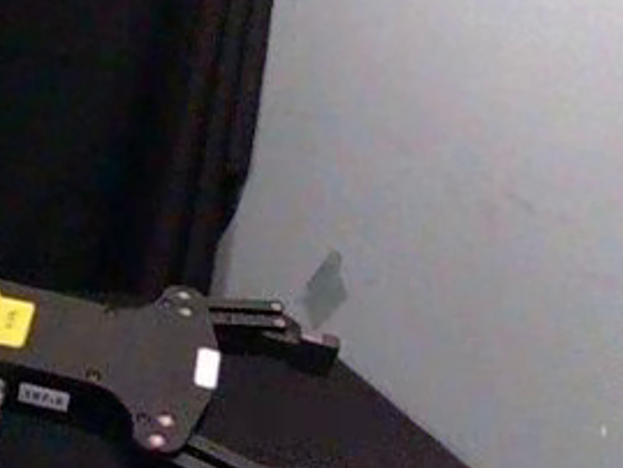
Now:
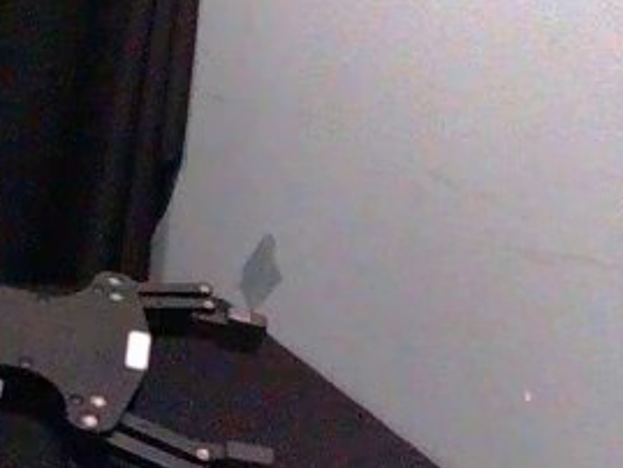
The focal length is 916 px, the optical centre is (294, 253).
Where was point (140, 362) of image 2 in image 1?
[208, 381]
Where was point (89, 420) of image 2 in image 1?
[156, 440]
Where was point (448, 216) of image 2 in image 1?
[522, 239]
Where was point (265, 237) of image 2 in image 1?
[331, 254]
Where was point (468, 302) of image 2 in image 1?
[542, 328]
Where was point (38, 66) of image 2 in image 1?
[107, 72]
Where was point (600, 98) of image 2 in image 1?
out of view
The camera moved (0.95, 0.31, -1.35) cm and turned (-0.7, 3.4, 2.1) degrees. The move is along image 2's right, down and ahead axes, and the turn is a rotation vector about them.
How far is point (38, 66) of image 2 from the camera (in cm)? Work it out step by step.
Same point in image 1: (107, 72)
Lens distortion: small
Corrected for the turn = (107, 72) rotated by (0.7, -3.4, -2.1) degrees = (42, 66)
Disparity in x = 42 - 38 = 4 px, too small to triangulate
Depth by eye ~ 94.3 cm
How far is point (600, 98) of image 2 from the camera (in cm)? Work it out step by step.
Same point in image 1: out of view, so can't triangulate
Depth by eye ~ 52.0 cm
